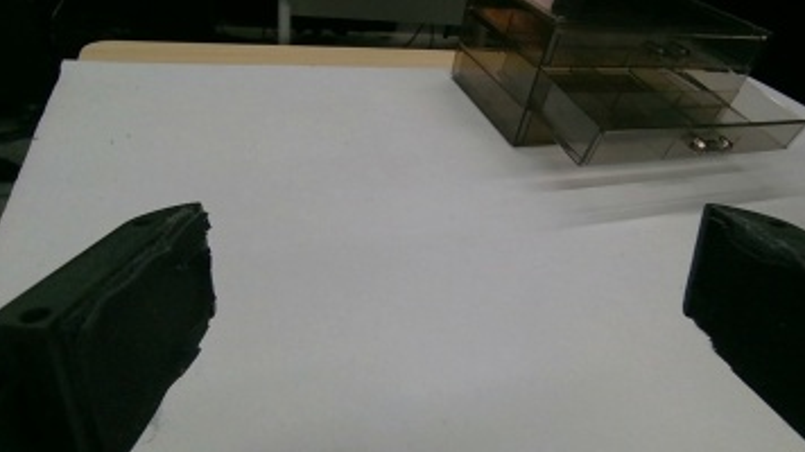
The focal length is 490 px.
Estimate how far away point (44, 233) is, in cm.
25.3
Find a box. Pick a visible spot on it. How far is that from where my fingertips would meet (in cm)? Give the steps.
Where the fingertips would meet: at (460, 226), depth ≈ 11.2 cm
Box: at (604, 66), depth ≈ 38.6 cm
Forward = object depth - fingertip depth = 38.6 - 11.2 = 27.4 cm
Right of the fingertips ≈ 13.9 cm
Down from the fingertips ≈ -12.1 cm
Total distance = √(forward² + right² + down²) = √(27.4² + 13.9² + (-12.1)²) = 33.0 cm
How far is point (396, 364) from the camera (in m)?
0.23
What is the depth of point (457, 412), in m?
0.22
